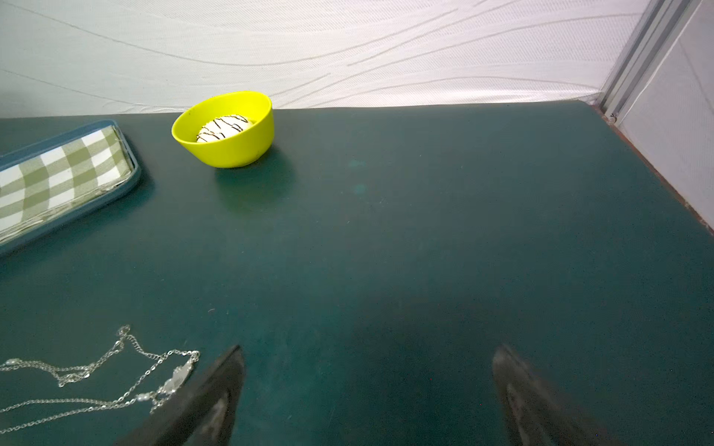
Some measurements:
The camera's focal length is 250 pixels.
Input: Please tell me the depth of the surface at <612, 96> as seen from the camera. Give it in m. Round it. Answer in a sentence.
Output: Measured from the camera, the surface at <612, 96> is 0.36 metres away.
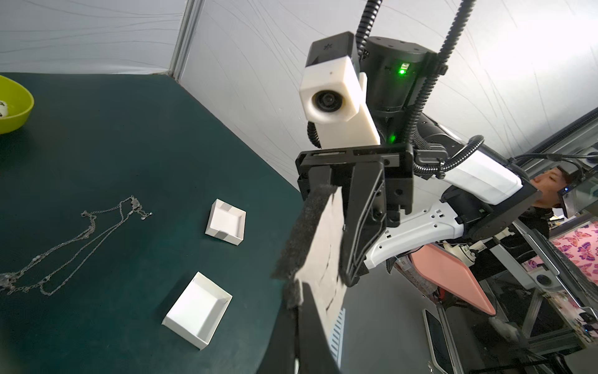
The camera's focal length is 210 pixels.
Input: Please tell me the depth of the surface at <326, 22> as seen from the camera. Give it in m. Round it. Answer in a sentence.
Output: Measured from the camera, the surface at <326, 22> is 0.58 metres away.
